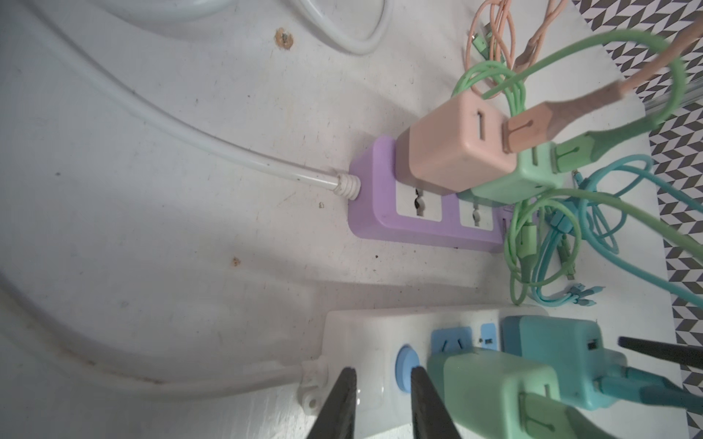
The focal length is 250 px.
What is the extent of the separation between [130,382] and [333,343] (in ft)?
0.259

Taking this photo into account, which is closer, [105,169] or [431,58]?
[105,169]

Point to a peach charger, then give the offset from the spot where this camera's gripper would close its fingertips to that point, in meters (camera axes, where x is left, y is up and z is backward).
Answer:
(452, 152), offset (-0.032, 0.086, -0.010)

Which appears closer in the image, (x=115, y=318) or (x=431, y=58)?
(x=115, y=318)

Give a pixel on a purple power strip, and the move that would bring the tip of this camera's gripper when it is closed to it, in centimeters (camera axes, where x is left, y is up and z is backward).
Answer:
[380,224], offset (-0.2, 5.9, -3.6)

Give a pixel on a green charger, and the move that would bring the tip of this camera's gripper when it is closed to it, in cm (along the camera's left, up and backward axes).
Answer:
(524, 182), offset (-7.7, 8.0, -3.5)

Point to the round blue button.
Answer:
(406, 367)

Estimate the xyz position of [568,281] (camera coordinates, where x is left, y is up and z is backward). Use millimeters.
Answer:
(-221, -43, -288)

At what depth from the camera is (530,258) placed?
17.8cm

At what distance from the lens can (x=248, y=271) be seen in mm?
120

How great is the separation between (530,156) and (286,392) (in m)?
0.166

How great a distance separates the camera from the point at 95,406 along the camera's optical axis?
8.9 cm

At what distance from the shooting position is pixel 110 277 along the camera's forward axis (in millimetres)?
95

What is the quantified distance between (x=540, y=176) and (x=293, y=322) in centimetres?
14.7

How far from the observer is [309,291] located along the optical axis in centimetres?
13.4

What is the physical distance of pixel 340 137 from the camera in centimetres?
15.6

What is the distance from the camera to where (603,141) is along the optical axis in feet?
0.381

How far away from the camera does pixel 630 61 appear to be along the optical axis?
52.1 cm

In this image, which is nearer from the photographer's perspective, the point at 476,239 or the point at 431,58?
the point at 476,239

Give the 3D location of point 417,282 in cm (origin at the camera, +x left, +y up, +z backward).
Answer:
(-2.7, -2.7, -17.2)

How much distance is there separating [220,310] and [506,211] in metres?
0.191
